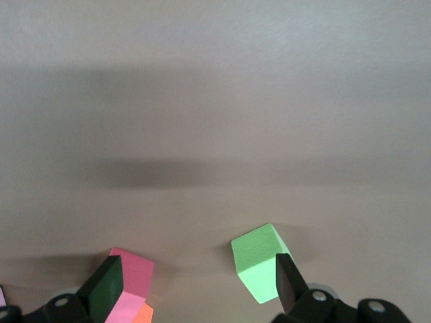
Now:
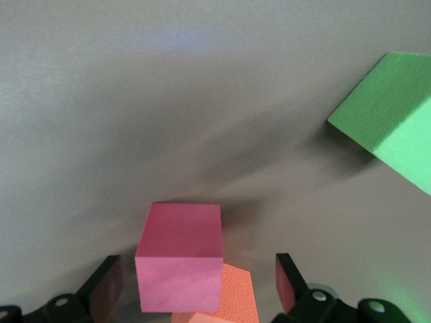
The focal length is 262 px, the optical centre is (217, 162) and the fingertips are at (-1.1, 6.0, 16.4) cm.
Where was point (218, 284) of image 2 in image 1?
[135, 313]
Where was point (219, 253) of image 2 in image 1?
[145, 295]
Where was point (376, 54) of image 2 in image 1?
[263, 221]
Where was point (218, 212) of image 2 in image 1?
[152, 267]
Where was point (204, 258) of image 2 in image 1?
[134, 296]
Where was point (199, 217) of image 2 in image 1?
[140, 267]
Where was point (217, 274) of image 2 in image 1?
[137, 308]
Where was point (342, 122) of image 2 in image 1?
[235, 248]
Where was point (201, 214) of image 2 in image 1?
[141, 265]
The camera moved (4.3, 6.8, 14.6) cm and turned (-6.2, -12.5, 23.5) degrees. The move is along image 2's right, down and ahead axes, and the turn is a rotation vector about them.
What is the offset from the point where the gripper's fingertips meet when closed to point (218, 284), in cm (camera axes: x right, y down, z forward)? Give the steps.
In image 1: (135, 313)
Lens distortion: small
Without the rotation = (135, 313) rotated by (6.2, 12.5, -23.5) degrees = (252, 283)
Disparity in x = 252 − 218 = 34 px
Pixels from centre = 252 − 217 = 35 px
Depth = (focal length × move right − pixels from centre × move ahead) ÷ disparity = (262 × 4.3 − 35 × 14.6) ÷ 34 = (1126.6 − 511) ÷ 34 = 615.6 ÷ 34 = 18.1 cm
Right of the camera = (x − centre x) × depth ÷ focal length = (218 − 217) × 18.1 ÷ 262 = 0.1 cm
Down from the camera = (y − centre y) × depth ÷ focal length = (284 − 162) × 18.1 ÷ 262 = 8.4 cm
From the fingertips = (right, down, depth) − fingertips = (0.1, 8.4, 18.1) − (-1.1, 6.0, 16.4) = (1.2, 2.4, 1.7) cm
Between the fingers? no
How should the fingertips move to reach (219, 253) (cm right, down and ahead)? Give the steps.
In image 1: (145, 295)
Lens distortion: small
Without the rotation = (145, 295) rotated by (6.2, 12.5, -23.5) degrees = (254, 265)
Disparity in x = 254 − 219 = 35 px
Pixels from centre = 254 − 217 = 37 px
Depth = (focal length × move right − pixels from centre × move ahead) ÷ disparity = (262 × 4.3 − 37 × 14.6) ÷ 35 = (1126.6 − 540.2) ÷ 35 = 586.4 ÷ 35 = 16.8 cm
Right of the camera = (x − centre x) × depth ÷ focal length = (219 − 217) × 16.8 ÷ 262 = 0.1 cm
Down from the camera = (y − centre y) × depth ÷ focal length = (253 − 162) × 16.8 ÷ 262 = 5.8 cm
From the fingertips = (right, down, depth) − fingertips = (0.1, 5.8, 16.8) − (-1.1, 6.0, 16.4) = (1.2, -0.2, 0.4) cm
Between the fingers? maybe
